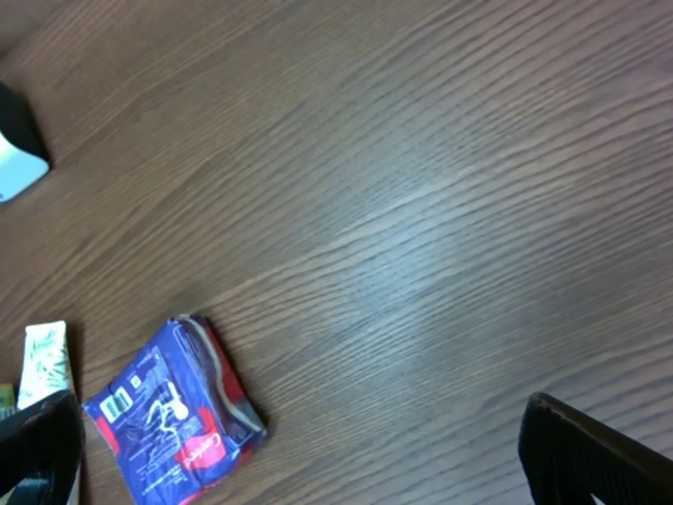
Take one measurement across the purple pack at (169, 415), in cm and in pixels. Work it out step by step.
Actual span ≈ 12.5 cm
Endpoints: (110, 448), (236, 379)
Apparent span = sqrt((236 - 110)^2 + (448 - 379)^2) = 144 px
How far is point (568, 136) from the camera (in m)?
0.33
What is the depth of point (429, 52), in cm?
36.7
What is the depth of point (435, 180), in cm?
36.1
